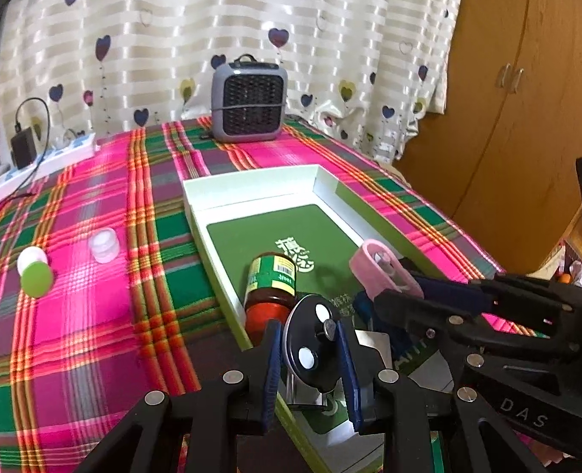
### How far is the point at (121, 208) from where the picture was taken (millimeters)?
Around 238 millimeters.

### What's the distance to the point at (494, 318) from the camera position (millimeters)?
Roughly 183 millimeters from the viewpoint.

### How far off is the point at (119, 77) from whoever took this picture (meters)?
Roughly 0.43 meters.

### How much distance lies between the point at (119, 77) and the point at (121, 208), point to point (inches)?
Roughly 18 inches.

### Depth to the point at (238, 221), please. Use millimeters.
Maybe 236 millimeters.

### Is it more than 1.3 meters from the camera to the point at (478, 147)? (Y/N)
N.

